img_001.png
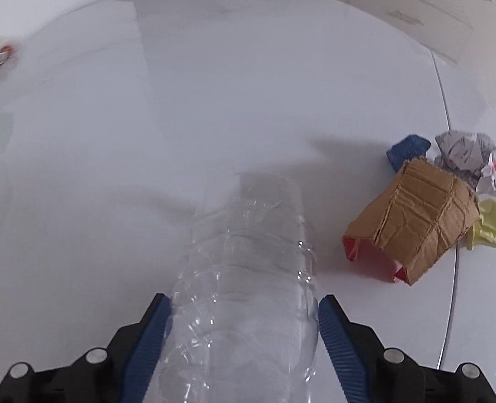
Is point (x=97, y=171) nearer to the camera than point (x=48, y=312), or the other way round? point (x=48, y=312)
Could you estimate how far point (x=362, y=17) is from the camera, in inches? 16.3 inches
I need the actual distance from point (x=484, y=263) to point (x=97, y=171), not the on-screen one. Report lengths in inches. 13.2 inches
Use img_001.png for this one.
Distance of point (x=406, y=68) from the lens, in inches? 12.5 inches
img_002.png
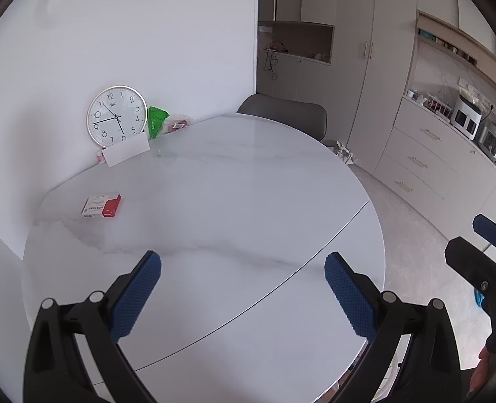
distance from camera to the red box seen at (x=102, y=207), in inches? 19.4 inches
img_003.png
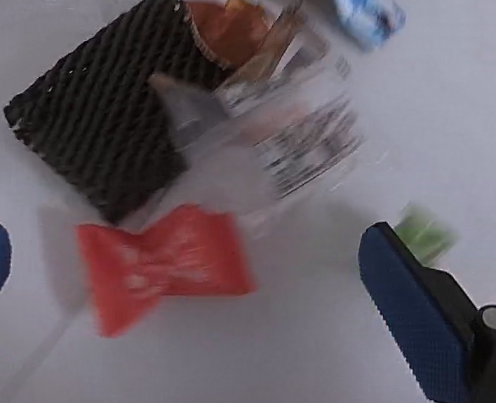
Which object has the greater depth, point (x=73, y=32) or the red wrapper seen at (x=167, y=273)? point (x=73, y=32)
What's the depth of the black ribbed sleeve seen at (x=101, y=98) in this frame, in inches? 8.3 inches
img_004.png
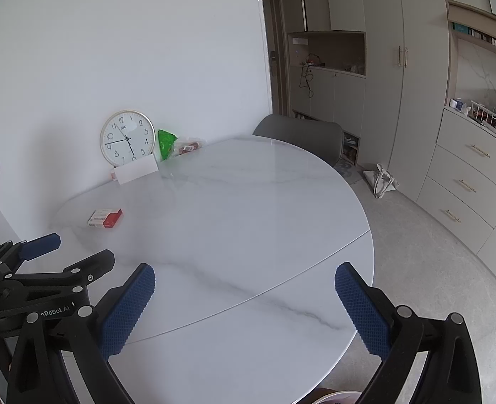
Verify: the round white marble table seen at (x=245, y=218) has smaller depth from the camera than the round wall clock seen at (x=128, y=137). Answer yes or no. yes
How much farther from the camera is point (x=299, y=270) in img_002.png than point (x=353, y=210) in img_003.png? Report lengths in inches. 7.5 inches
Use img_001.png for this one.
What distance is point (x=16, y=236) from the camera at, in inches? 6.8 inches
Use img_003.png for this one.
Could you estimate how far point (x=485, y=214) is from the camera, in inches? 9.1 inches
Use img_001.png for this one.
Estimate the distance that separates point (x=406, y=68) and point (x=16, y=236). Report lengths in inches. 19.1 inches
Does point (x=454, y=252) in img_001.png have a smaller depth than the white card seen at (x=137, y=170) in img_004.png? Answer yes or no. yes
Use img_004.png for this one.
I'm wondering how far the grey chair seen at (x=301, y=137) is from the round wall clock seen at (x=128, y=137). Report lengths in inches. 31.1 inches
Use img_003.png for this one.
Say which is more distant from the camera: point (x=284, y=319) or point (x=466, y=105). point (x=466, y=105)
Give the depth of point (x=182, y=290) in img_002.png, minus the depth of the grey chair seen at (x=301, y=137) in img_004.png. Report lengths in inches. -23.8 inches
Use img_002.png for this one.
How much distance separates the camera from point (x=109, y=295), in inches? 2.6 inches
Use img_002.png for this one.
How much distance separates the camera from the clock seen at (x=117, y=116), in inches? 24.1 inches
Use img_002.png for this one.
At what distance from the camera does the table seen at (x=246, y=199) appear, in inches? 22.1 inches
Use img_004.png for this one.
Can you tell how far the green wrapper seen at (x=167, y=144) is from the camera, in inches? 36.0 inches
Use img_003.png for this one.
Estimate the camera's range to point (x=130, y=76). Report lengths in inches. 8.5 inches
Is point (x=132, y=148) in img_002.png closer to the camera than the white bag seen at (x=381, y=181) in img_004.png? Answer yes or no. yes
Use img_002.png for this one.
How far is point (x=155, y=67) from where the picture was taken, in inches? 24.2 inches
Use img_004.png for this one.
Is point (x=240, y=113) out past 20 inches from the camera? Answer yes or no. yes
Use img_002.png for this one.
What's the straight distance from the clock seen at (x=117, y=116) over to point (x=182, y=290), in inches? 26.5 inches
